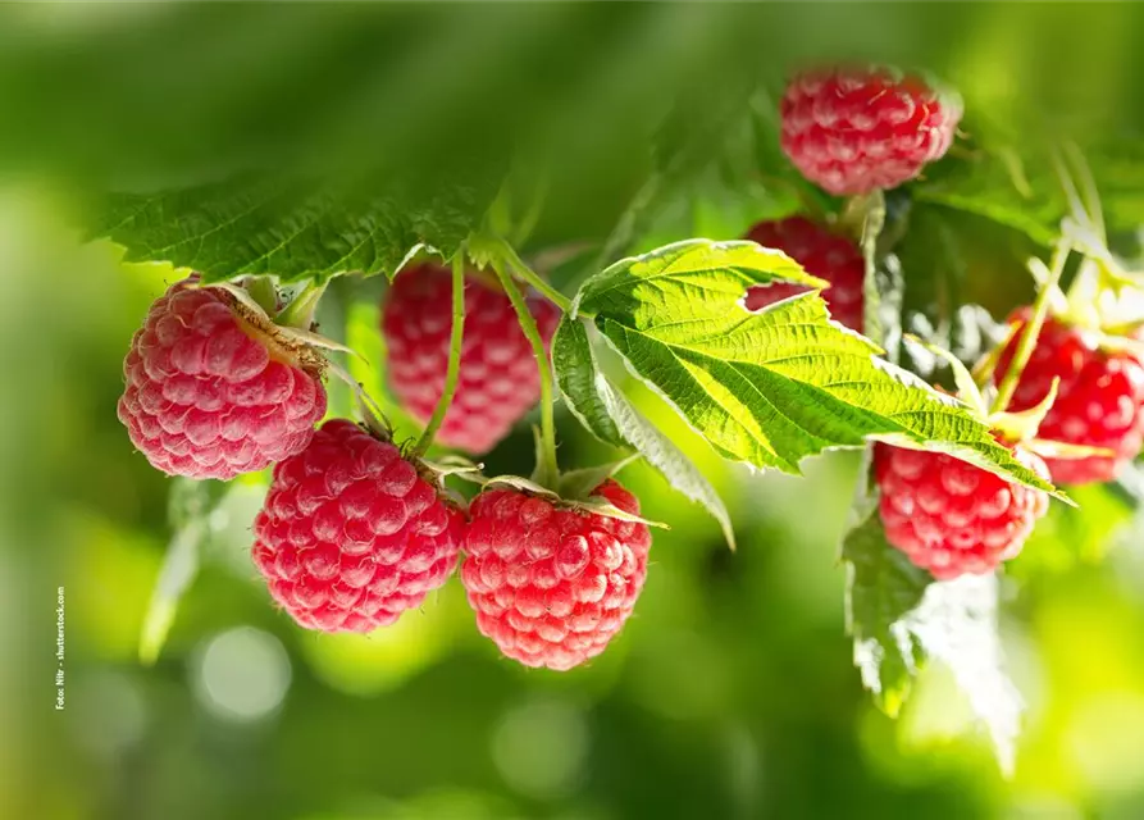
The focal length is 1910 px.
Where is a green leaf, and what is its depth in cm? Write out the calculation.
Position in the image: (769, 363)
Edge pixels: (588, 282), (1049, 490)
Apparent size = √((1049 - 588)² + (490 - 282)²) = 506 px
Actual size ≈ 4.7 cm
Depth = focal length × actual size / apparent size = 1910 × 4.7 / 506 = 17.7 cm
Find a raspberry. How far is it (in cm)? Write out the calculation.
Position in the image: (354, 532)
Edge pixels: (295, 458), (410, 606)
Apparent size = √((410 - 295)² + (606 - 458)²) = 187 px
Actual size ≈ 1.9 cm
Depth = focal length × actual size / apparent size = 1910 × 1.9 / 187 = 19.4 cm
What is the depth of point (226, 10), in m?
0.108
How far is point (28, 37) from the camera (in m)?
0.106
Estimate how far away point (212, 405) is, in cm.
17.8
